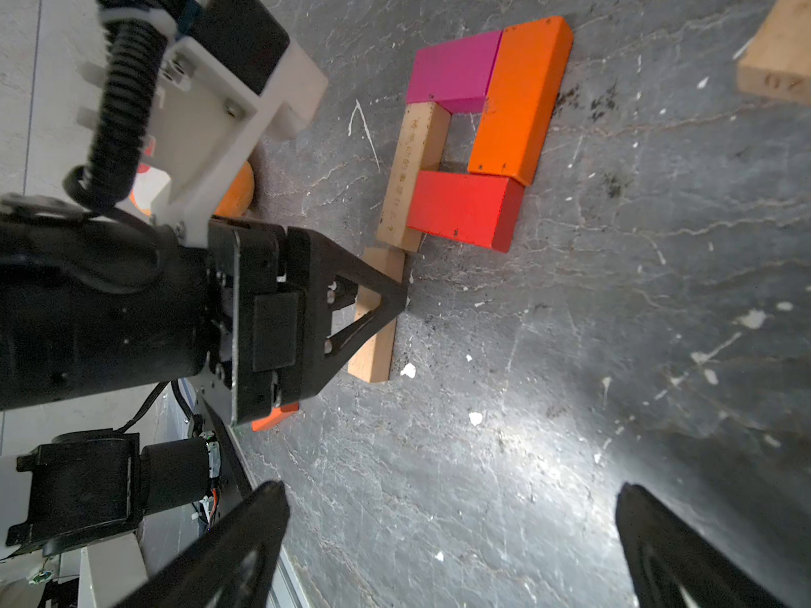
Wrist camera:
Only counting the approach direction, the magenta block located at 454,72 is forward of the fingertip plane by 0.14m.
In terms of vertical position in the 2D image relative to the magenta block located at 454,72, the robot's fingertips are further down.
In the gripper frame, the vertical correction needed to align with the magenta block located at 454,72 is 0.11m up.
